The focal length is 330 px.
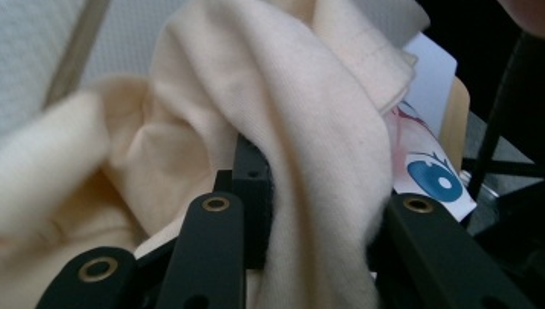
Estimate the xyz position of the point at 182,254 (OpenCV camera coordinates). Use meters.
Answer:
(-0.017, 0.018, 0.061)

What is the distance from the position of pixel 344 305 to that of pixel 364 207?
0.02 meters

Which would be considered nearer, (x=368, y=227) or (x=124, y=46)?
(x=368, y=227)

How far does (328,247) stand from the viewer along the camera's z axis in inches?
2.87

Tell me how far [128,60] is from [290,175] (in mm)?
165

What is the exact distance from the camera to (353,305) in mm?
71

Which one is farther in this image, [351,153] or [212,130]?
[212,130]

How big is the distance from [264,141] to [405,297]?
0.151ft

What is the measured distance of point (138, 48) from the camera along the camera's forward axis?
206 mm

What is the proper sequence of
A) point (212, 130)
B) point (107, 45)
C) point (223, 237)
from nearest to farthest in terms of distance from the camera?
point (223, 237), point (212, 130), point (107, 45)

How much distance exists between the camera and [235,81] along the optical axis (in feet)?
0.29

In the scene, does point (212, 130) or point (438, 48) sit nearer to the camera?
point (212, 130)

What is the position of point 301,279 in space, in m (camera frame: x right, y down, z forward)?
(0.007, 0.030, 0.080)

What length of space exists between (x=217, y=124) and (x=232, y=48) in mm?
22

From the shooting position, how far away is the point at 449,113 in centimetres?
33.4

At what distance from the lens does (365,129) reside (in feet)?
0.26

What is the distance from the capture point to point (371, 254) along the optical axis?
0.245ft

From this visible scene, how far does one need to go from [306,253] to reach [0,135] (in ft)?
0.54

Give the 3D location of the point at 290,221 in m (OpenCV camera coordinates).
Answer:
(0.004, 0.016, 0.080)

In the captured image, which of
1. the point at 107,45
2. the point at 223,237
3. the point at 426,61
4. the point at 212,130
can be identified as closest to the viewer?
the point at 223,237

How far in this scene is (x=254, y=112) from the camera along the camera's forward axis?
0.09 metres

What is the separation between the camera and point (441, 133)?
1.019 ft
